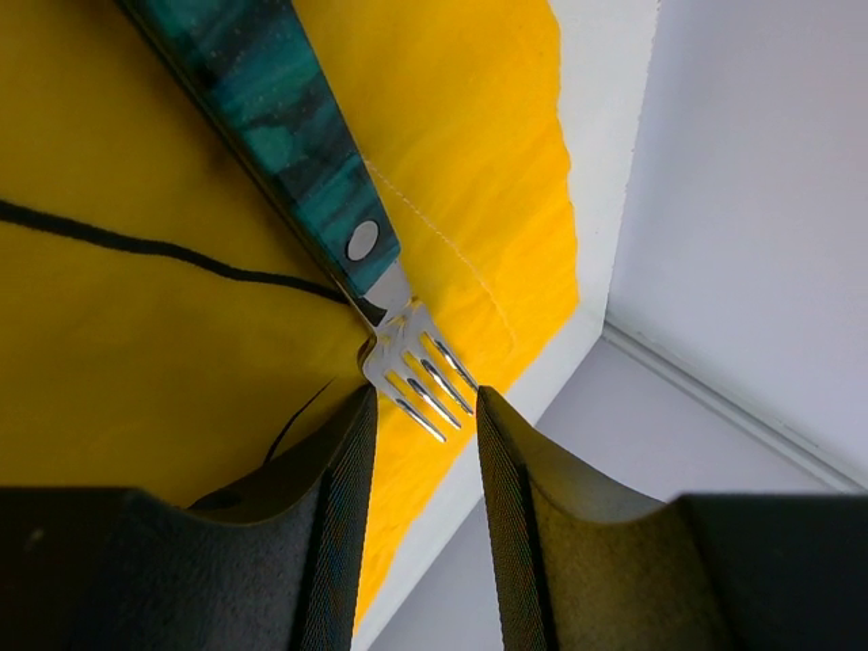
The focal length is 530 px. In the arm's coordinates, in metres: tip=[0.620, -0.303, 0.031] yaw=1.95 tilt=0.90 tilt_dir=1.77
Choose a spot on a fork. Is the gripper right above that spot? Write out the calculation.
Fork: pixel (242, 57)
Going straight down, the gripper lands at: (402, 378)
Gap right in the picture ≈ -0.020 m
Gap up in the picture ≈ 0.105 m
Picture right, in the arm's axes = (cos(yaw), sin(yaw)) = (cos(1.95), sin(1.95)) = (-0.370, 0.929)
Picture up, in the arm's axes = (-sin(yaw), cos(yaw)) = (-0.929, -0.370)
Move = gap right × picture right + gap up × picture up = -0.020 × (-0.370, 0.929) + 0.105 × (-0.929, -0.370) = (-0.090, -0.057) m
New position = tip + move = (0.620, -0.303) + (-0.090, -0.057) = (0.530, -0.360) m
Length of the move = √((-0.090)² + (-0.057)²) = 0.107 m
Lined up (within 0.02 m)? 0.107 ≥ 0.02, so no
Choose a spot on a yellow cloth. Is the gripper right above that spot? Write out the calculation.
Yellow cloth: pixel (155, 373)
Going straight down, the gripper lands at: (402, 378)
Gap right in the picture ≈ -0.046 m
Gap up in the picture ≈ 0.069 m
Picture right, in the arm's axes = (cos(yaw), sin(yaw)) = (cos(1.95), sin(1.95)) = (-0.370, 0.929)
Picture up, in the arm's axes = (-sin(yaw), cos(yaw)) = (-0.929, -0.370)
Move = gap right × picture right + gap up × picture up = -0.046 × (-0.370, 0.929) + 0.069 × (-0.929, -0.370) = (-0.047, -0.068) m
New position = tip + move = (0.620, -0.303) + (-0.047, -0.068) = (0.573, -0.371) m
Length of the move = √((-0.047)² + (-0.068)²) = 0.083 m
Lined up (within 0.02 m)? 0.083 ≥ 0.02, so no
